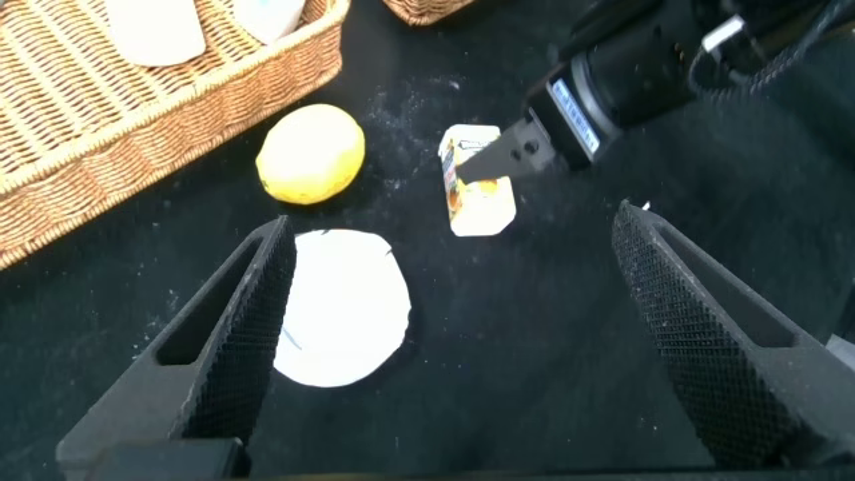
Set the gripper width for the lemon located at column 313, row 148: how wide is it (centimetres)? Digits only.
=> 7.9
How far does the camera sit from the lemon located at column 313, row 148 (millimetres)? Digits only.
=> 295
